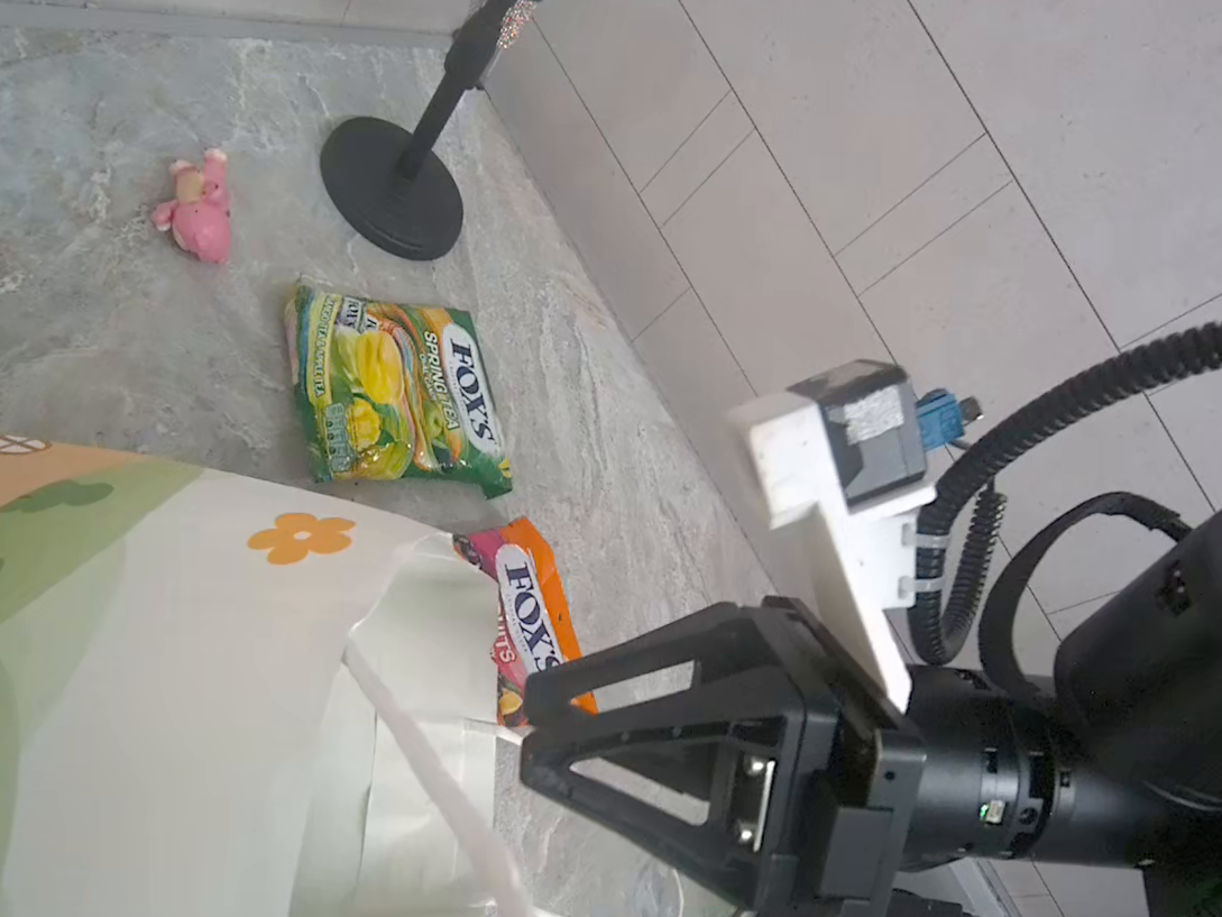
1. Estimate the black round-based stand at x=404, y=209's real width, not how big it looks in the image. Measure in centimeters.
Somewhere near 8.3 centimeters.
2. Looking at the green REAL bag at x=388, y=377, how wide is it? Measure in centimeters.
14.5 centimeters wide.
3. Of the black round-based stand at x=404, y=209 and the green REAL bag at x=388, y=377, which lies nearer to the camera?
It looks like the green REAL bag is nearer.
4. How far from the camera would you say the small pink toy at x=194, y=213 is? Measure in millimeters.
About 460 millimeters from the camera.
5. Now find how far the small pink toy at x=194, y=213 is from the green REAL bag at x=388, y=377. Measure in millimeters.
Just about 146 millimeters.
